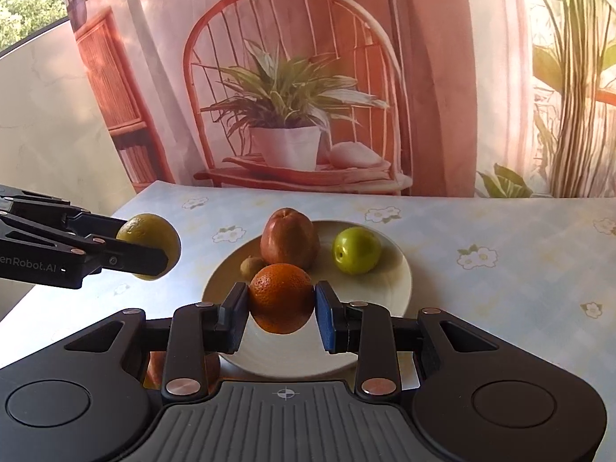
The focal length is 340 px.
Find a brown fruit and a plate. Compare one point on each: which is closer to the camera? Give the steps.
Brown fruit: pixel (280, 293), depth: about 12.2 cm
Plate: pixel (298, 355), depth: about 26.2 cm
Compare the depths: 12.2 < 26.2
Answer: brown fruit
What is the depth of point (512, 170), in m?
0.452
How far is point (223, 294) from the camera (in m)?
0.331
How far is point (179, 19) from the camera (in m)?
0.532
